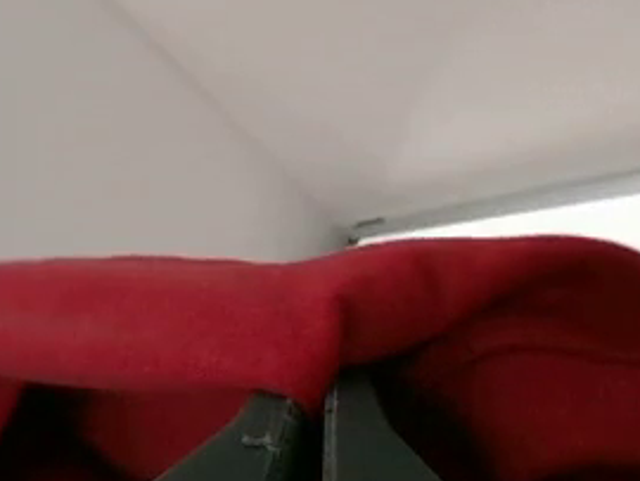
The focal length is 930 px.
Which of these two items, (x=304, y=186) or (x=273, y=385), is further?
(x=304, y=186)

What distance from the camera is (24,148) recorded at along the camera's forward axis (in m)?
0.866

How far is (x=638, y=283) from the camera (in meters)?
0.154

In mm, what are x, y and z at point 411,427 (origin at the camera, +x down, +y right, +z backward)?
(30, 15, -147)

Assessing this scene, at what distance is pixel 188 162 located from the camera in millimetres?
987

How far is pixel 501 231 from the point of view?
2.924ft

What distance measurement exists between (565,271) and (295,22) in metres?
0.734

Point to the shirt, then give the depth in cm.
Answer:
(529, 330), 15.0 cm

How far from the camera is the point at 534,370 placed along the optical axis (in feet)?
0.494

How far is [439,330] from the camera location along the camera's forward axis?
14.1 cm

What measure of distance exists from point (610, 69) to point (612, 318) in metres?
0.640

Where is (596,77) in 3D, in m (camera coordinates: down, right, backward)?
(-0.135, 0.228, -0.759)

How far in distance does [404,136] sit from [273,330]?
0.808 meters

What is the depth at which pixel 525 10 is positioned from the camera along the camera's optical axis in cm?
73.3

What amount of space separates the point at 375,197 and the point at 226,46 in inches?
9.42

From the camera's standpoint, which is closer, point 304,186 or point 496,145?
point 496,145

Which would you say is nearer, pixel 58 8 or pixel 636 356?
pixel 636 356

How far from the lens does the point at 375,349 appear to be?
0.136m
